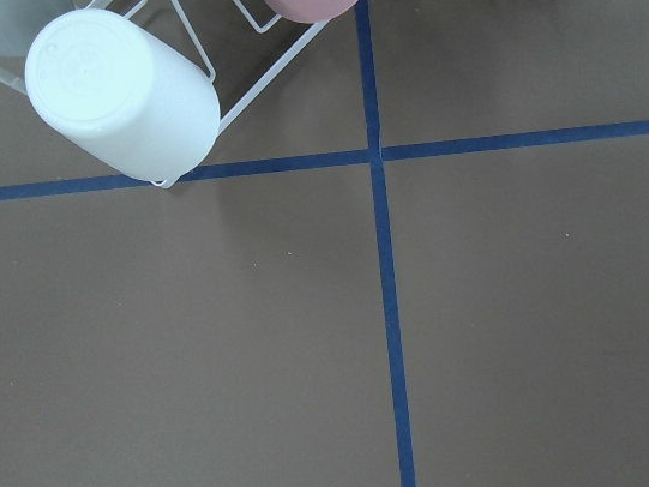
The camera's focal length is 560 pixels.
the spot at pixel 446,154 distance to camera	393 mm
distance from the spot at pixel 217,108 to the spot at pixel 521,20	228 mm
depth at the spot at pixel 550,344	384 mm
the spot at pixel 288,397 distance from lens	397 mm
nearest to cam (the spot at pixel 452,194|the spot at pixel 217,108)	the spot at pixel 217,108
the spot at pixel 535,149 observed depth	388 mm
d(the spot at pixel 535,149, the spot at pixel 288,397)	247 mm
